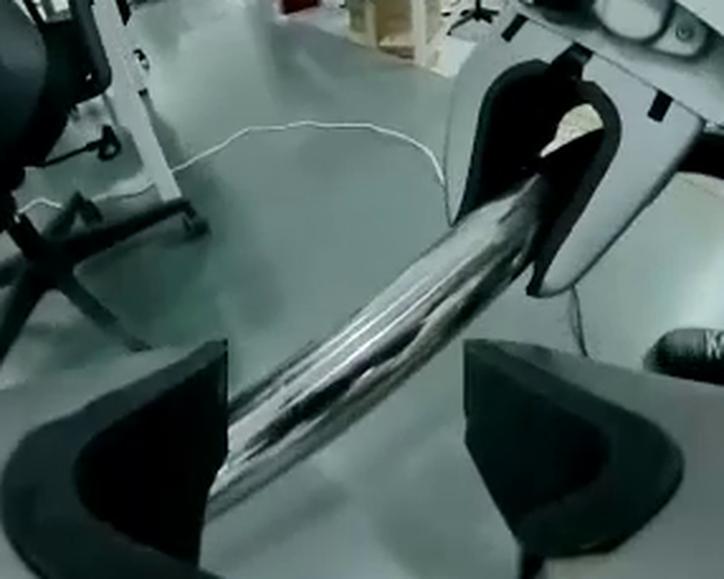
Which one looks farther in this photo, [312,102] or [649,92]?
[312,102]

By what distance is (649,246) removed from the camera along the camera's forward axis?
28.93 inches

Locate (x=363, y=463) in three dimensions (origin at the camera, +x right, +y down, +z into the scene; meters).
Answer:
(0.003, 0.259, 0.579)

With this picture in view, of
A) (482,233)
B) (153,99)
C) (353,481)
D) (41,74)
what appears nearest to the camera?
(482,233)

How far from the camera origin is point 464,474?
554 millimetres

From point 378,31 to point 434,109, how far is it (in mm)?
926

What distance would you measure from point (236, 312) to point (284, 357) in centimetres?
14.7

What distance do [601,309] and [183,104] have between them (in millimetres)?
1646

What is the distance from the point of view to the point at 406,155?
100.2 centimetres

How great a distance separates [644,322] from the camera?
644 mm

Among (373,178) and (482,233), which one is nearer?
(482,233)

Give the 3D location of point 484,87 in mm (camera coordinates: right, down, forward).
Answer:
(56, -86, 148)

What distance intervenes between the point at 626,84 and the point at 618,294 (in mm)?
705

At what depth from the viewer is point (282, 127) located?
3.847 feet

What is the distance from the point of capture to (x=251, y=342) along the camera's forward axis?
28.10 inches

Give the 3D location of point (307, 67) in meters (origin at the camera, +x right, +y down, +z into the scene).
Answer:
(-0.251, -0.995, 1.510)

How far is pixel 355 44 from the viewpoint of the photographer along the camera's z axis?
1.626 m

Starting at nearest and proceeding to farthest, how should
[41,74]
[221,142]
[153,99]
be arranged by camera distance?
[41,74]
[221,142]
[153,99]

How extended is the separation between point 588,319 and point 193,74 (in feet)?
6.523

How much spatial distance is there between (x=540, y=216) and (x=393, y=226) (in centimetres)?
70.0

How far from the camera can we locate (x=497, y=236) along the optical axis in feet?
0.507

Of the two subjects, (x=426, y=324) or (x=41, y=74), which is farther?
(x=41, y=74)

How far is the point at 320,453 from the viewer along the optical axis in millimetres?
593
